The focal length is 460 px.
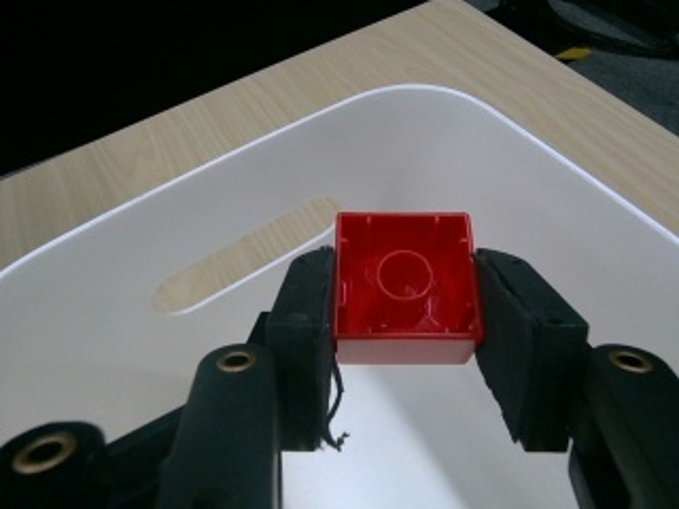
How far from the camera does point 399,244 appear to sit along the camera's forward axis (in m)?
0.112

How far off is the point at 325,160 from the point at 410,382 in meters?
0.135

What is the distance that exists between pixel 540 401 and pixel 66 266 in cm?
13.7

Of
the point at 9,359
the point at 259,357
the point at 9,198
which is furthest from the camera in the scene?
the point at 9,198

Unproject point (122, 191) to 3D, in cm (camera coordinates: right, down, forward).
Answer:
(-16.6, -4.8, 36.1)

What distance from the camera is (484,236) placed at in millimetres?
189

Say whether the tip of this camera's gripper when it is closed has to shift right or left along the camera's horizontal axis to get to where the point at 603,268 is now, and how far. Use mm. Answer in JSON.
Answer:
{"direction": "right", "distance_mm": 69}

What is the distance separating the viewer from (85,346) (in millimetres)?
166

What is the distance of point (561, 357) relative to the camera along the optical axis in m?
0.071

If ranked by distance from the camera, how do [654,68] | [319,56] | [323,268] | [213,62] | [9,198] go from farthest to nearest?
[654,68]
[213,62]
[319,56]
[9,198]
[323,268]

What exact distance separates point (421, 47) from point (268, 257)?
0.849ft

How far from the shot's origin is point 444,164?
0.181 meters

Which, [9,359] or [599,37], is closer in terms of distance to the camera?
[9,359]

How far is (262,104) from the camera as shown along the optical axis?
0.402 metres

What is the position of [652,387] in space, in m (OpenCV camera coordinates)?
(0.043, 0.018, 0.060)

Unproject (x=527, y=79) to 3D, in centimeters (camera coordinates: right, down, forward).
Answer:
(16.1, -15.0, 38.5)

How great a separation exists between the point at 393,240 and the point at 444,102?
0.247ft

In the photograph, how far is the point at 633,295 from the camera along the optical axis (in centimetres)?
13.6

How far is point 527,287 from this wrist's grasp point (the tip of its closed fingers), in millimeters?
35

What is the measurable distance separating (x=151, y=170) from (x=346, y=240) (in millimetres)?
305

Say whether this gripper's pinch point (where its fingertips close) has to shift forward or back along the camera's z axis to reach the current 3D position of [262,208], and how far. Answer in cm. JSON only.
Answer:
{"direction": "forward", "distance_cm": 6.1}

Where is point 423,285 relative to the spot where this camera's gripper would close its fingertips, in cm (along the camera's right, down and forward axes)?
(0.5, 0.1, -0.5)

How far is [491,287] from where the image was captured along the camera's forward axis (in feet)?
0.292

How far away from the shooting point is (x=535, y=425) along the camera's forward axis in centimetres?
7.5

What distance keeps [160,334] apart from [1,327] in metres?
0.059

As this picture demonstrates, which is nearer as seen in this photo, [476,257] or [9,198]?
[476,257]
